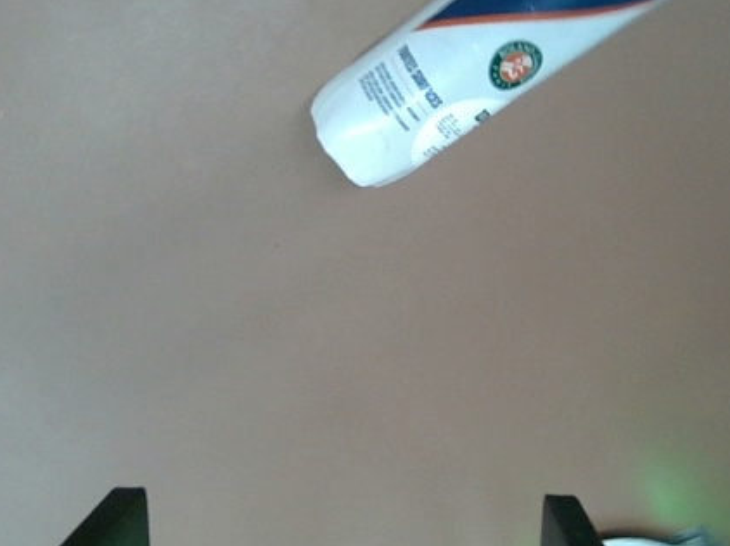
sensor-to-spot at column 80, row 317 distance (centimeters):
57
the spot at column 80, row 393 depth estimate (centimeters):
62
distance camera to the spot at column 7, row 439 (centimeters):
67
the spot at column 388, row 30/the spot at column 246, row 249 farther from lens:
spot at column 246, row 249
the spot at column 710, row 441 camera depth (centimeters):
58
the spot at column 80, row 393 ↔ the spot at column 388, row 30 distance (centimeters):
43
